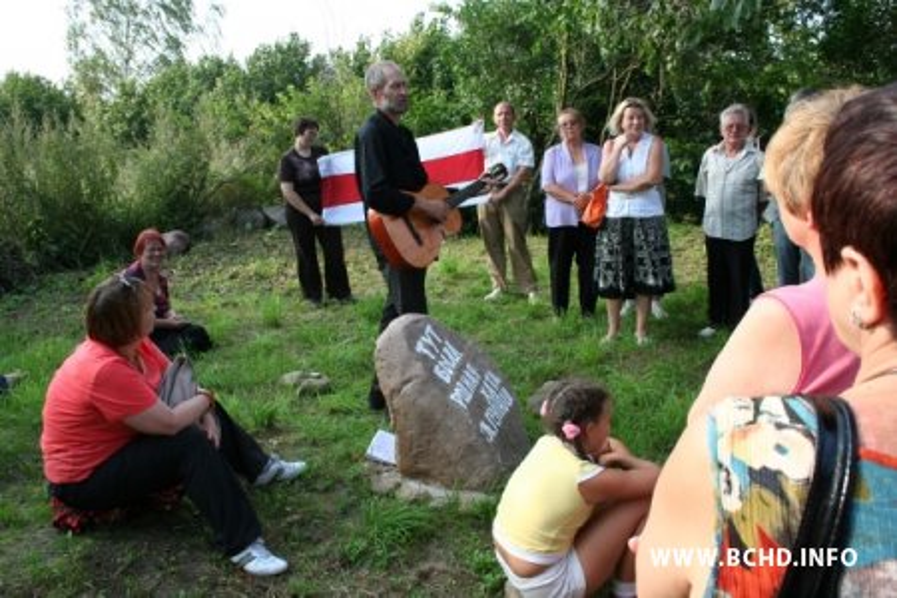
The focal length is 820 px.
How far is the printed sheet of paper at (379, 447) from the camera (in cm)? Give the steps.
Endpoints: (380, 429), (381, 463)
Real span ≈ 18.2 cm
Span in pixels = sqrt((381 - 380)^2 + (463 - 429)^2) = 34 px
Depth = focal length * real span / span in pixels = 820 * 18.2 / 34 = 438.9 cm
